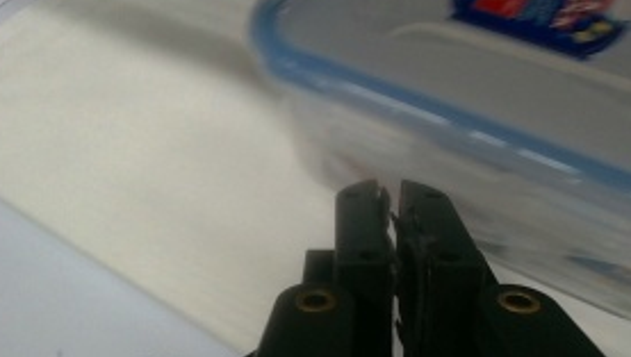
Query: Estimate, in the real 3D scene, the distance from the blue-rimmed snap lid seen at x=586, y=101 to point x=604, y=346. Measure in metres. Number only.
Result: 0.062
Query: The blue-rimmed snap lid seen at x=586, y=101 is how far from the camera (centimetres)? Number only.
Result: 9.1
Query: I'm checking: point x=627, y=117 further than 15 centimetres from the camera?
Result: No
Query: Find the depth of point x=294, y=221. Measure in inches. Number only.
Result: 5.6
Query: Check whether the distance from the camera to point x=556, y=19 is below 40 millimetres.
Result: No
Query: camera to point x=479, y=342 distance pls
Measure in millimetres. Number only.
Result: 68
